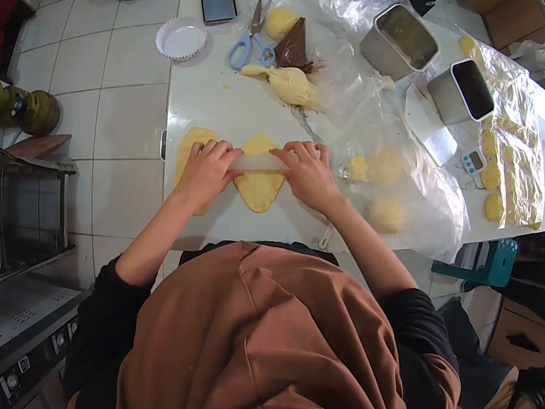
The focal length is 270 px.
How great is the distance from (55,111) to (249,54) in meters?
1.259

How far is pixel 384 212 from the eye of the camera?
0.484 meters

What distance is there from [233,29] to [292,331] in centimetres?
52.8

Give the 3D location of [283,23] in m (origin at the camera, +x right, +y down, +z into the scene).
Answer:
(0.035, -0.358, 0.460)

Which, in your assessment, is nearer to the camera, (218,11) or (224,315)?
(224,315)

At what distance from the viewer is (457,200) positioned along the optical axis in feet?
1.557

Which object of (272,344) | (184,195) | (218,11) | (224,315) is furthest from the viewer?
(218,11)

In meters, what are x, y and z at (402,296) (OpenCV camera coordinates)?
(0.200, 0.138, 0.365)

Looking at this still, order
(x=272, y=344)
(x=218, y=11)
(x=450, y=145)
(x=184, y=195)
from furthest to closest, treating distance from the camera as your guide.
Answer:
(x=450, y=145) → (x=218, y=11) → (x=184, y=195) → (x=272, y=344)

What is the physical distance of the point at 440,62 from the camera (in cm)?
55.7

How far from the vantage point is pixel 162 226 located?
1.265ft

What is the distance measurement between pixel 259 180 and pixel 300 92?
0.177 metres

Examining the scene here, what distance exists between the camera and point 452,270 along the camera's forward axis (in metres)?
1.450

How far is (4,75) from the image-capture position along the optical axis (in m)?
0.969

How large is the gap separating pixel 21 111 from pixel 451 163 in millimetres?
1719

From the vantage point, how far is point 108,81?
1.184m

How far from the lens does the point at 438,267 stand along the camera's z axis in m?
1.473

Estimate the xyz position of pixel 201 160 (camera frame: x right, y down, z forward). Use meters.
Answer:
(-0.112, -0.070, 0.418)

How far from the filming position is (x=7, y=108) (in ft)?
2.748

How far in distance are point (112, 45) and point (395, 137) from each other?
1549mm

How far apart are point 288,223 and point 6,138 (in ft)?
6.038

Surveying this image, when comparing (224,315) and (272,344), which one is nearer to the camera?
(272,344)
